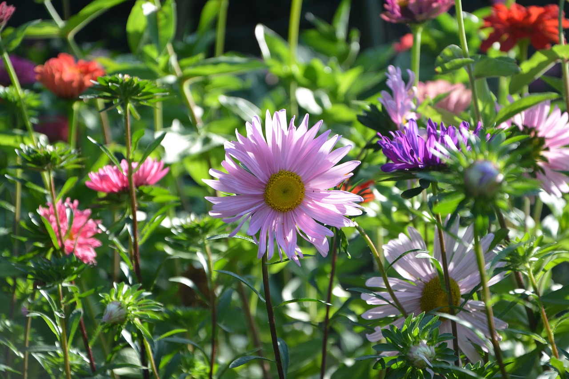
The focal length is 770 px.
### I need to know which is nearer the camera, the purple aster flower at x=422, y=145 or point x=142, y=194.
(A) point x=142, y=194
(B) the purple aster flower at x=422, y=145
(B) the purple aster flower at x=422, y=145

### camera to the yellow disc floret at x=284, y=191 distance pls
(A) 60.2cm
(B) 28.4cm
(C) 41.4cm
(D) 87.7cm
(C) 41.4cm

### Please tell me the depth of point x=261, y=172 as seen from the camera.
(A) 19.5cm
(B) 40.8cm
(B) 40.8cm

